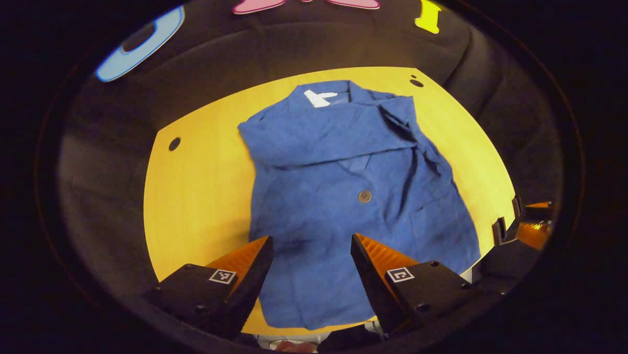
Judging from the image, how far is the yellow wooden table at x=194, y=186 from the blue shirt at x=341, y=196?
(1) 50.2 centimeters
(2) 31.2 centimeters
(2)

checking depth order, the yellow wooden table at x=194, y=186 or pixel x=186, y=107 nearer the camera?
(1) the yellow wooden table at x=194, y=186
(2) pixel x=186, y=107
(1)

Give an estimate of the distance between pixel x=254, y=169 and pixel x=390, y=240.
(1) 134.5 centimeters
(2) 28.0 centimeters
(3) 294.6 centimeters
(4) 61.4 centimeters
(2)

How far does the camera sit from the blue shirt at x=341, y=196?
(1) 26.9 centimeters
(2) 13.2 centimeters
(3) 6.5 centimeters
(1)

